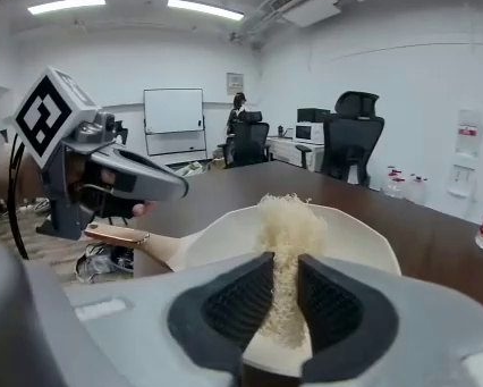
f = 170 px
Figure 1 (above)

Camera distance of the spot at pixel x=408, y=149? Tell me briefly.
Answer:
Roughly 1.52 m from the viewpoint.
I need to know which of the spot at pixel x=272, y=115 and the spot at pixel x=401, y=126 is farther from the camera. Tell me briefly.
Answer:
It's the spot at pixel x=272, y=115.
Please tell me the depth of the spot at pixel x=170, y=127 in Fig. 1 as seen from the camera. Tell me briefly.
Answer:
It's roughly 3.59 m from the lens.
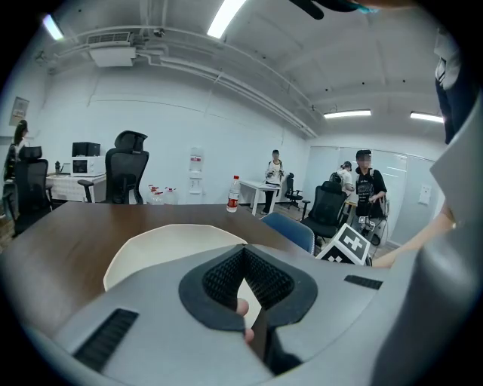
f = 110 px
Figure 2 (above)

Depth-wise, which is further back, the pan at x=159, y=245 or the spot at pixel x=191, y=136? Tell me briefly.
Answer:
The spot at pixel x=191, y=136 is farther.
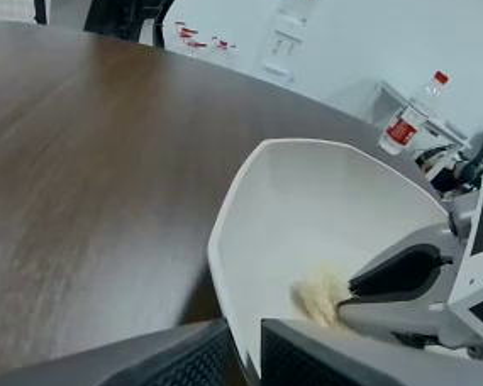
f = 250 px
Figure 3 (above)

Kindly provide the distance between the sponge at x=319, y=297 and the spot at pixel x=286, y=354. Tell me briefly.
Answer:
roughly 0.13 m
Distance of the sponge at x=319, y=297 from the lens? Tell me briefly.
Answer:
0.21 m from the camera.
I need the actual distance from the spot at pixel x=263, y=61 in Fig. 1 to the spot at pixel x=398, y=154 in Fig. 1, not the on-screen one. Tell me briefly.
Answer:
Roughly 4.16 m in a straight line.
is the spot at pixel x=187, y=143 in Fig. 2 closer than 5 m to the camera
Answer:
yes
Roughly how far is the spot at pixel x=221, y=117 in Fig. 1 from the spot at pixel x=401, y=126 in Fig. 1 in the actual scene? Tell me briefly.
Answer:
I'd say 3.83 m.
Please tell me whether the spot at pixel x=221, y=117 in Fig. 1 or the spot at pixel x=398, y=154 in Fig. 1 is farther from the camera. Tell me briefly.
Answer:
My answer is the spot at pixel x=221, y=117 in Fig. 1.
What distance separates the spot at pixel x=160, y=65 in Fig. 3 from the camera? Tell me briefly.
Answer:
0.48 m or so.
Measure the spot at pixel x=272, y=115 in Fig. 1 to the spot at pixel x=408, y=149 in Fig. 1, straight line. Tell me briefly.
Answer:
About 3.23 m.
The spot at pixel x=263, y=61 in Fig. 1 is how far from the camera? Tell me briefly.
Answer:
The camera is 3.89 m from the spot at pixel x=263, y=61 in Fig. 1.
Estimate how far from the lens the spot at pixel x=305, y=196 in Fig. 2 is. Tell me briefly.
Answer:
Around 4.77 m.
